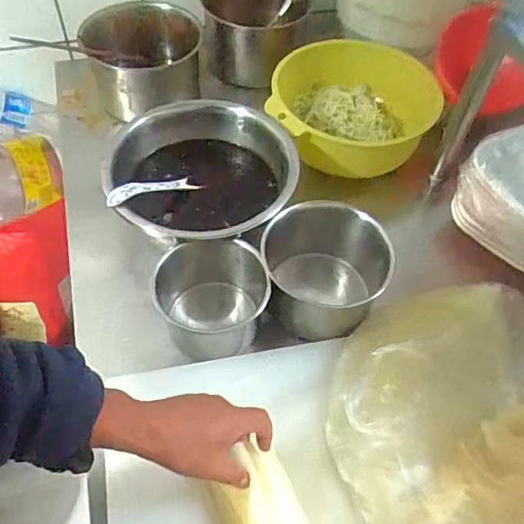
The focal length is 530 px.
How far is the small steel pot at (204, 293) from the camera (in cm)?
67.6
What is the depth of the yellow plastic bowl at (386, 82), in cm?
90.8
